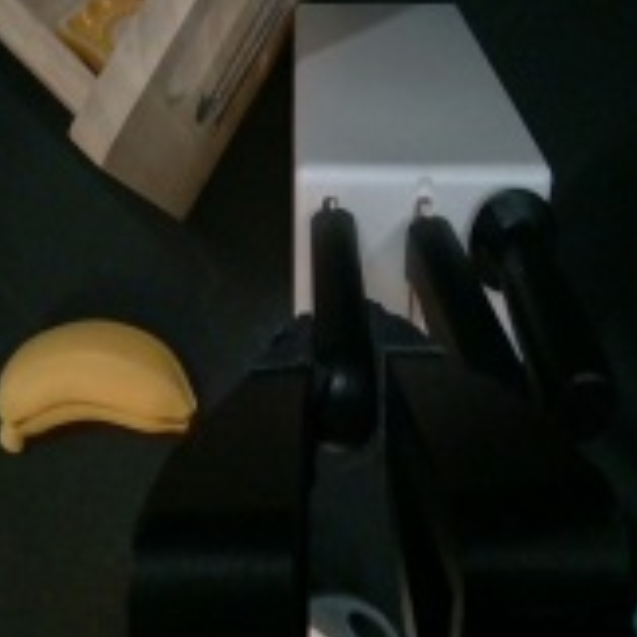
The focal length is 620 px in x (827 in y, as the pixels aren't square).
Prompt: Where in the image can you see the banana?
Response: x=108, y=383

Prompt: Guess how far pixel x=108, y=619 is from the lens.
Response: Roughly 28.7 cm.

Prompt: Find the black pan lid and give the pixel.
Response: The camera can't see the black pan lid from here.

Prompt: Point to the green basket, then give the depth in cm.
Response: No green basket in view, so I can't say.

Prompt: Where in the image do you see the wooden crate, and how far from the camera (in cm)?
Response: x=171, y=37, 16.6 cm

